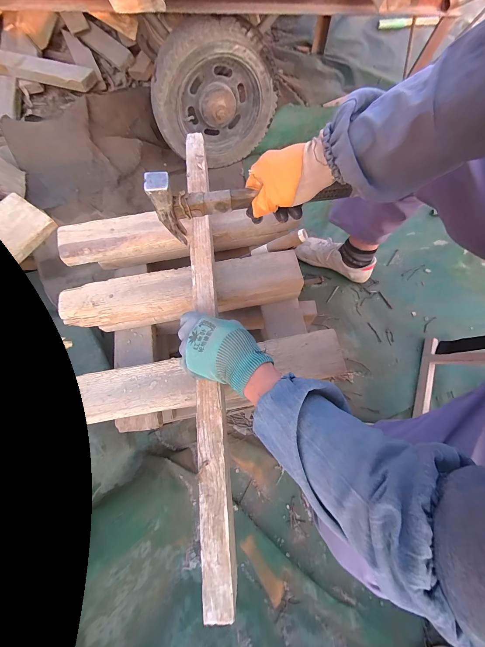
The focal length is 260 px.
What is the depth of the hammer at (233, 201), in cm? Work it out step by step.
Opposite edges: (143, 180), (350, 194)
Real span across the line of sight ≈ 31.8 cm
Apparent span = √((350 - 143)² + (194 - 180)²) = 207 px
Distance = focal length × real span / apparent span = 260 × 31.8 / 207 = 39.9 cm
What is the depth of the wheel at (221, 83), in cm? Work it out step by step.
Opposite edges: (213, 16), (213, 168)
Real span across the line of sight ≈ 47.6 cm
Apparent span = 168 - 16 = 152 px
Distance = focal length × real span / apparent span = 260 × 47.6 / 152 = 81.4 cm
